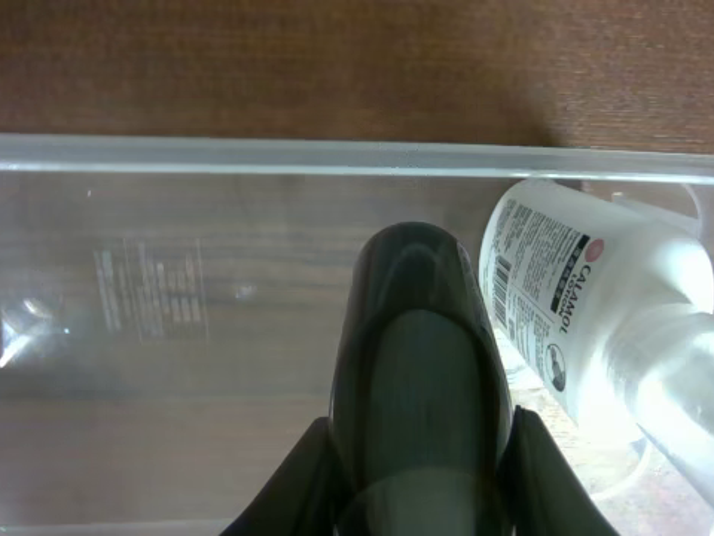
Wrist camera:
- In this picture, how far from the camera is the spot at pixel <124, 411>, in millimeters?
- About 234 millimetres.
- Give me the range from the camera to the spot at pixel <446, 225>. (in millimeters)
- About 207 millimetres.
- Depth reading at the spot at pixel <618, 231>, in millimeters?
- About 119 millimetres.
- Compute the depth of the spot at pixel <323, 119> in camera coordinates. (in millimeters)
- About 193 millimetres.
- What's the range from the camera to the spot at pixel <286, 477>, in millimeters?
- About 68 millimetres.
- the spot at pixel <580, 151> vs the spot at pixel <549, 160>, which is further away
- The spot at pixel <580, 151>.
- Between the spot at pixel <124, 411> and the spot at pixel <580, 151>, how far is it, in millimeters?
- About 237 millimetres.
